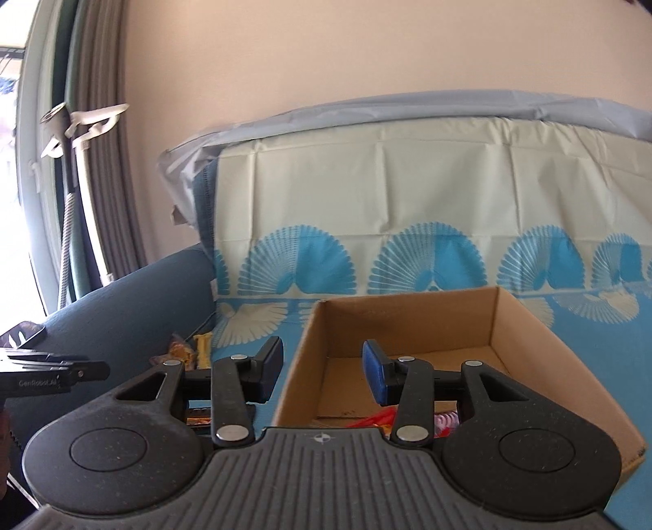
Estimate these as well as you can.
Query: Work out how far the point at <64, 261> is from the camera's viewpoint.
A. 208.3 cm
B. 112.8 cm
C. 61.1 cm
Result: C
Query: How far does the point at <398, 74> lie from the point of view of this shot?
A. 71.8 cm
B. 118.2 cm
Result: A
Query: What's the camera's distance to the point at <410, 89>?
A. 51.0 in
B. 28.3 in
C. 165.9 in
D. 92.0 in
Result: B
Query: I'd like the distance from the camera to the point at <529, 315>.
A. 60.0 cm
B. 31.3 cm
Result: B
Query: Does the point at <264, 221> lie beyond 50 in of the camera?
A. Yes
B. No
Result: B
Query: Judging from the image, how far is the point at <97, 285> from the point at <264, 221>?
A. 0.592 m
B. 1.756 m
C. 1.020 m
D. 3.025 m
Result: A
